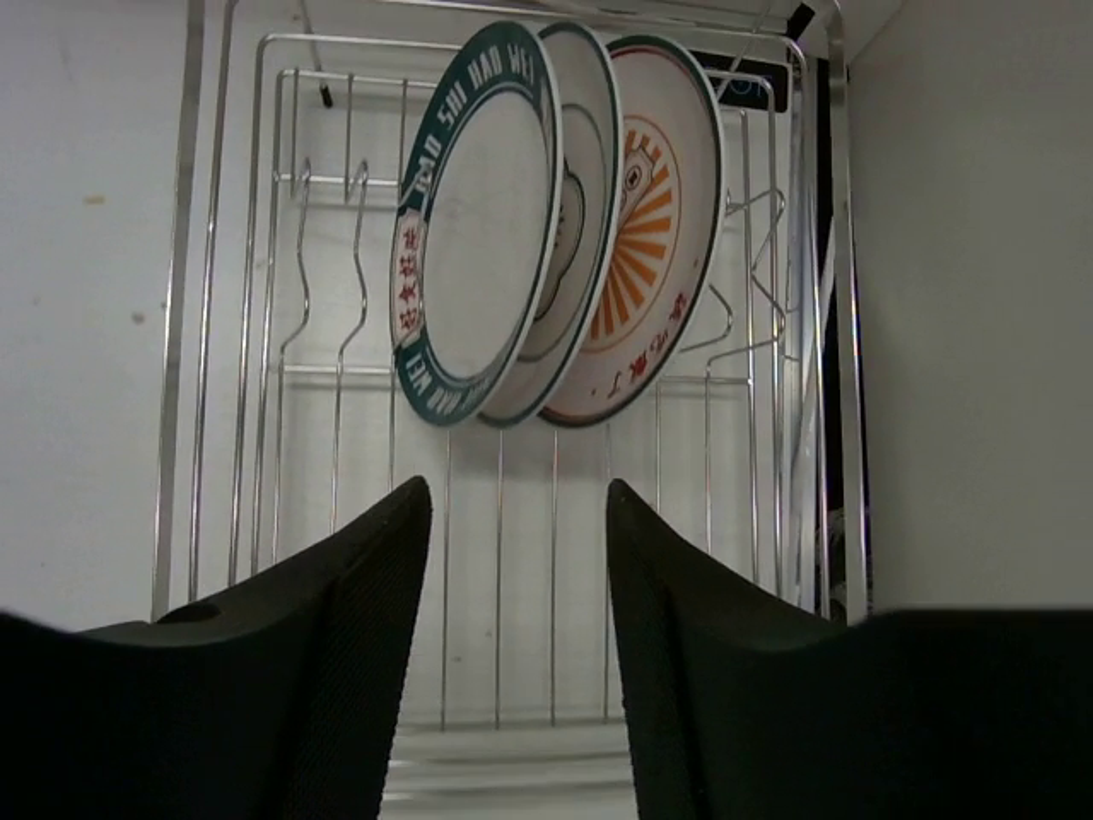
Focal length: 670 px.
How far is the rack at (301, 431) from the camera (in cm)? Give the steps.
Real span ≈ 39.8 cm
Edges: (164, 402), (820, 402)
Apparent span = 820 - 164 = 656 px
Depth = focal length · real span / apparent span = 670 · 39.8 / 656 = 40.6 cm
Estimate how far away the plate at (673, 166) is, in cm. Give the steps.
Real span ≈ 15.1 cm
Edges: (615, 414), (681, 48)
Apparent span = √((681 - 615)² + (414 - 48)²) = 372 px
Depth = focal length · real span / apparent span = 670 · 15.1 / 372 = 27.2 cm
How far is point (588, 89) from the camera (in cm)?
25.8
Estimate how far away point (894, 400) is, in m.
0.424
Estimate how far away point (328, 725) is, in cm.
7.7
